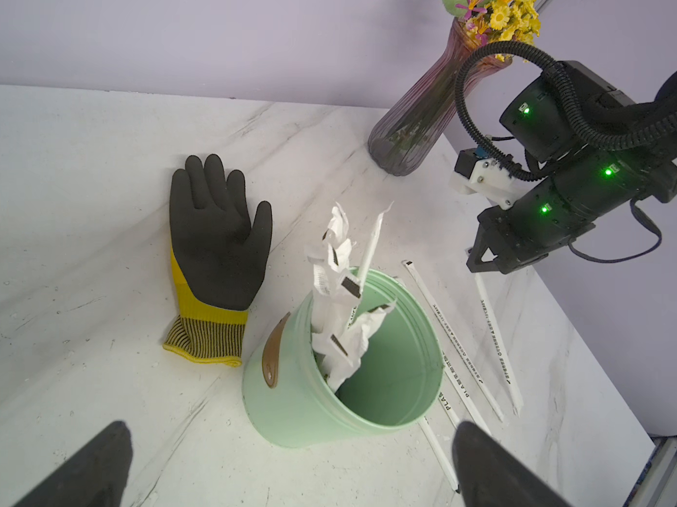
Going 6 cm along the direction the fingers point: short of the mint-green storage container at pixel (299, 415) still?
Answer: yes
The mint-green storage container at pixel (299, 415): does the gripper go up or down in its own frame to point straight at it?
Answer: Go down.
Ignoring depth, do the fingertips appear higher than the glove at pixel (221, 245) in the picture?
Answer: No.
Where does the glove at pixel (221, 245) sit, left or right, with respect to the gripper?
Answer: Hmm, left.
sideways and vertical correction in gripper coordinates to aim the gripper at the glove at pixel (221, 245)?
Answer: Move the gripper 83 mm to the left and 68 mm down.
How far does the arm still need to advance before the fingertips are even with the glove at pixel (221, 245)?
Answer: It's 269 mm.
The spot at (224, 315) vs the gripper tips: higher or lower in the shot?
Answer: The spot at (224, 315) is higher in the shot.
